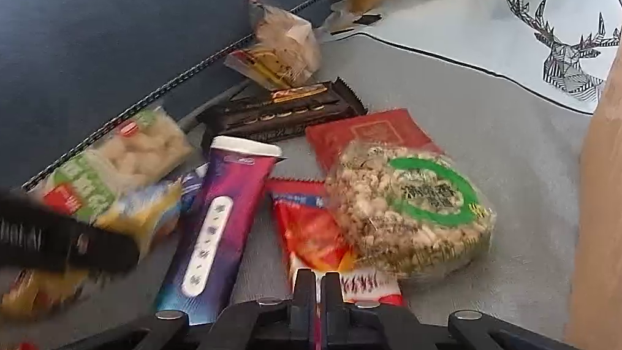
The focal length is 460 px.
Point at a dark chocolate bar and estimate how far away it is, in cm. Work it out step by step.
Position in the image: (274, 116)
Endpoints: (206, 130), (357, 98)
Apparent span = √((357 - 206)² + (130 - 98)²) = 154 px
True span ≈ 11.3 cm
Distance from the camera = focal length × true span / apparent span = 460 × 11.3 / 154 = 33.8 cm
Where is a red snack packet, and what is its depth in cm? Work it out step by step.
Position in the image: (393, 127)
Endpoints: (312, 147), (421, 130)
Apparent span = √((421 - 312)² + (147 - 130)²) = 110 px
True span ≈ 7.7 cm
Distance from the camera = focal length × true span / apparent span = 460 × 7.7 / 110 = 32.2 cm
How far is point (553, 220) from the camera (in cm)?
25.7
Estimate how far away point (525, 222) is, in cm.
25.7
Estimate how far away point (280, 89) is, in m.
0.346
